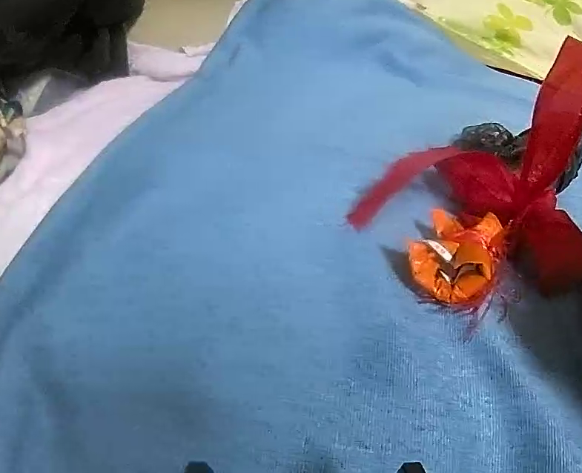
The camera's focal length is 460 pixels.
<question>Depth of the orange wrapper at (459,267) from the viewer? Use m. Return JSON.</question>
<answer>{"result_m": 0.216}</answer>
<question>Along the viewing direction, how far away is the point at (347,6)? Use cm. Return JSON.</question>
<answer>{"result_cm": 55.8}</answer>
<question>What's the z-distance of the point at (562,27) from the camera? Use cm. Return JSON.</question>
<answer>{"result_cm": 72.9}</answer>
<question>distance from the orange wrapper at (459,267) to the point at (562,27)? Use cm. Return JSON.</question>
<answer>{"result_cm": 82.3}</answer>
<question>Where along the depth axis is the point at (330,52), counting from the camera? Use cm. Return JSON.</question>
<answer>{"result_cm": 47.7}</answer>
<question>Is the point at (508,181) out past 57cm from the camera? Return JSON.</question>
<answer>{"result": false}</answer>
